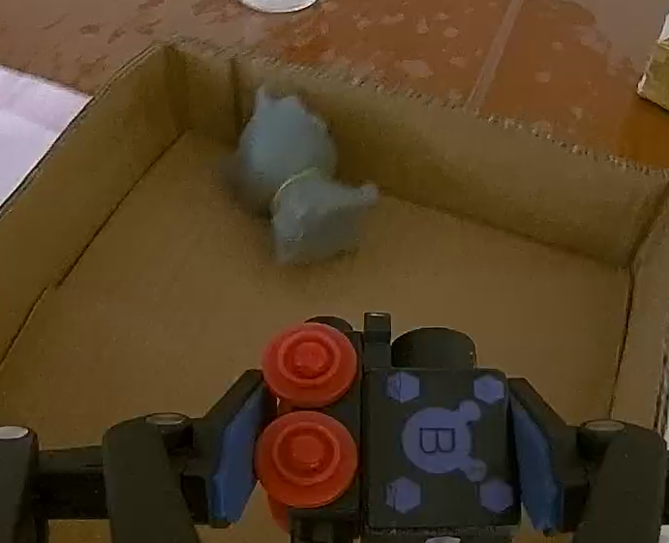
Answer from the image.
[request] What's the depth of the point at (582,216) in this frame? (Unit: metres)
[reply] 0.312m
[request] So how far away from us is the point at (466,5) in this picture? (Unit: metres)
[reply] 0.467m
[request] Can you estimate how far the point at (410,389) is from the point at (582,216)? (Unit: metres)
[reply] 0.214m
[request] Identify whichever of the point at (165,333) and the point at (232,422) lies farther from the camera.
[reply] the point at (165,333)
[request] Can you tell me whether the point at (311,109) or the point at (385,414) is closer to the camera?
[reply] the point at (385,414)
[request] depth from camera for the point at (410,389)
(Unit: metres)
[reply] 0.128m
